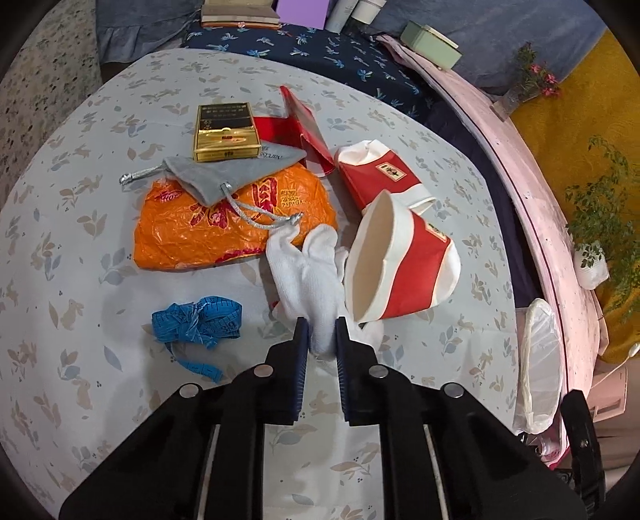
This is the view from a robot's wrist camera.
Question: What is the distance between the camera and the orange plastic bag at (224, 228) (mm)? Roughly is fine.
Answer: Roughly 148 mm.

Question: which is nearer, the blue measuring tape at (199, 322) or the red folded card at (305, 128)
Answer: The blue measuring tape, I think.

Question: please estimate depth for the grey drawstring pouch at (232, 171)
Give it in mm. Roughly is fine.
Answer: Close to 149 mm.

